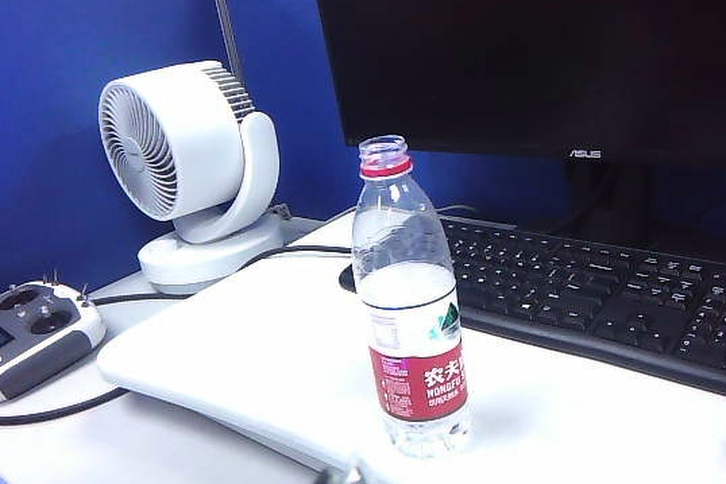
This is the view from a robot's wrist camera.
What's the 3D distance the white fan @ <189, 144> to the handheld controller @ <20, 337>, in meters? 0.293
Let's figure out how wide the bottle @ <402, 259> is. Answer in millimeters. 56
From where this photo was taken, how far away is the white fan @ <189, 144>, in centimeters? 77.4
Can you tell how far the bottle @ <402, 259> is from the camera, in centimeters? 36.0
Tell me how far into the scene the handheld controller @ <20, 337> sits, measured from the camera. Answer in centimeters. 69.9
